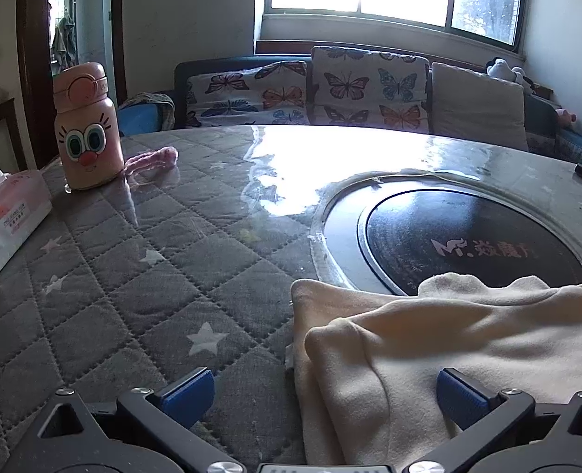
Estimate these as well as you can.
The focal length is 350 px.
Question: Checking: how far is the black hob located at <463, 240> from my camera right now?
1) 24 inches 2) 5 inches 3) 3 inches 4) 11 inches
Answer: 4)

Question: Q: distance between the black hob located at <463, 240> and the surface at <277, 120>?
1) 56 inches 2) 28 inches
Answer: 1)

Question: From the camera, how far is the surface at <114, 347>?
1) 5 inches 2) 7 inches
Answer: 2)

